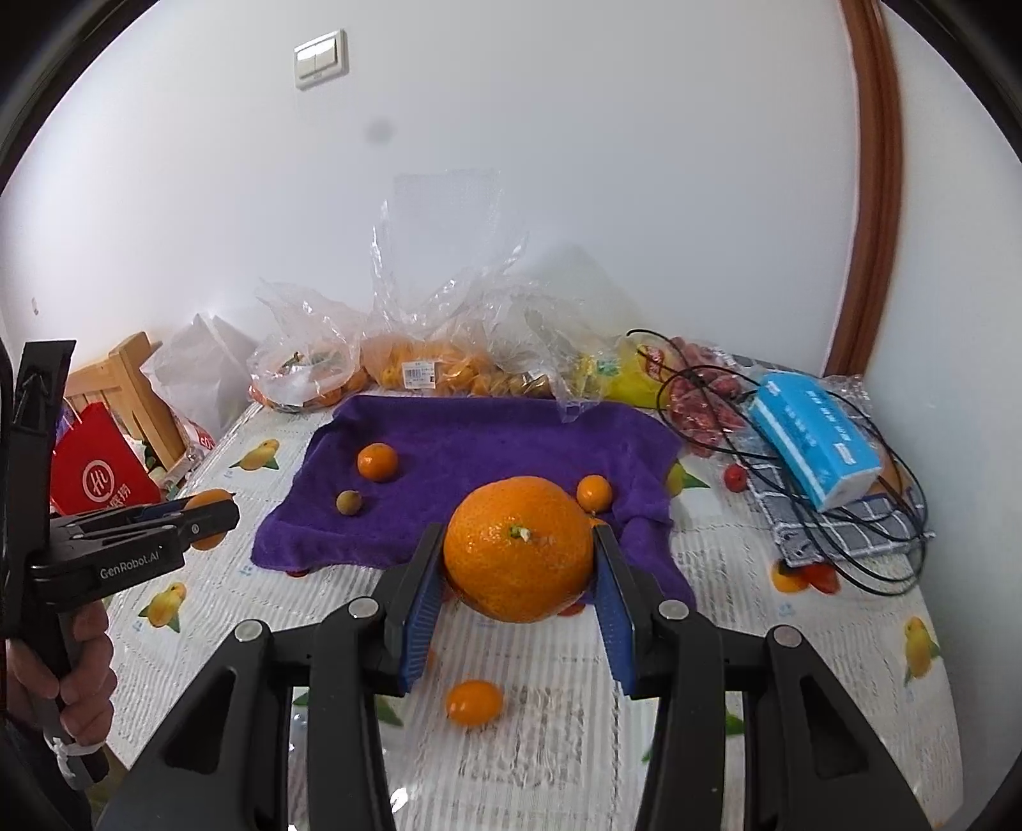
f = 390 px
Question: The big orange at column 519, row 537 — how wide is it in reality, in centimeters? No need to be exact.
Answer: The big orange at column 519, row 537: about 4 cm.

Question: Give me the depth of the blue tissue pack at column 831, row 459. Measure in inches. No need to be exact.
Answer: Roughly 11 in.

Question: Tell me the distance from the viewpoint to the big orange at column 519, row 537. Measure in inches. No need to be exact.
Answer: Depth: 4 in.

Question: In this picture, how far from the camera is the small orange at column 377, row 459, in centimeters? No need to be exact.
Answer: Close to 38 cm.

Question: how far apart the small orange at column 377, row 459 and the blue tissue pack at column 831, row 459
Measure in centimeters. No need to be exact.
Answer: Roughly 45 cm in a straight line.

